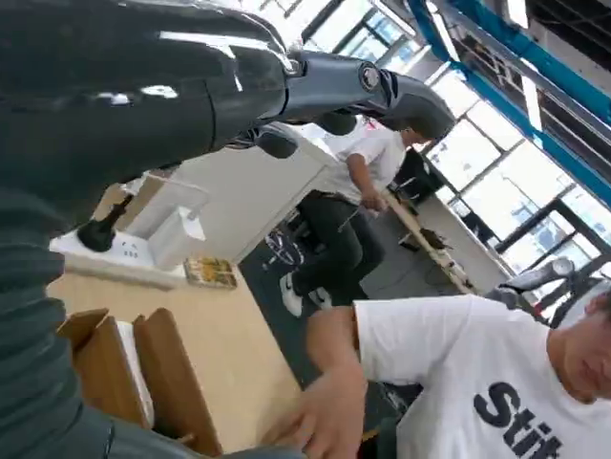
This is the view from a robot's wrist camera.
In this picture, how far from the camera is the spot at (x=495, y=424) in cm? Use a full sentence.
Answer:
The spot at (x=495, y=424) has a depth from the camera of 66.7 centimeters.
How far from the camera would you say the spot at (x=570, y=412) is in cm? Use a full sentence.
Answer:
Measured from the camera, the spot at (x=570, y=412) is 64.6 centimeters away.
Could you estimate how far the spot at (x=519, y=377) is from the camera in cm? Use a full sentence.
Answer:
From the lens, the spot at (x=519, y=377) is about 68.7 centimeters away.
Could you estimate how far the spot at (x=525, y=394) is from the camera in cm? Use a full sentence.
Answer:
The range from the camera to the spot at (x=525, y=394) is 67.3 centimeters.
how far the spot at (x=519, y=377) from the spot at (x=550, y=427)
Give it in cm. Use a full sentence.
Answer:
Going straight from the spot at (x=519, y=377) to the spot at (x=550, y=427) covers 9.1 centimeters.
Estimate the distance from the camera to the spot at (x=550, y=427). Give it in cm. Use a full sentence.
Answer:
The z-distance from the camera to the spot at (x=550, y=427) is 64.7 centimeters.
